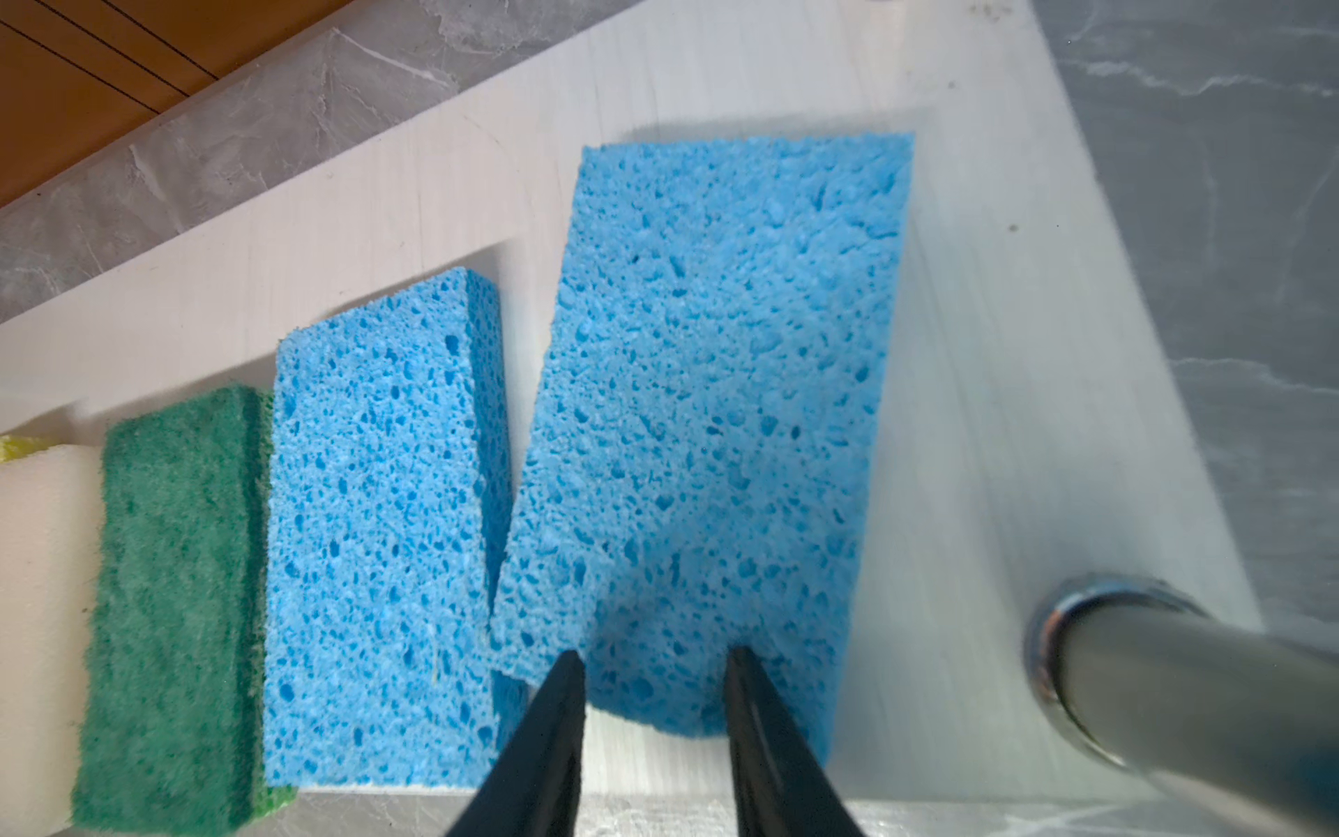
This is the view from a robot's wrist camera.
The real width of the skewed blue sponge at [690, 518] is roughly 8 cm.
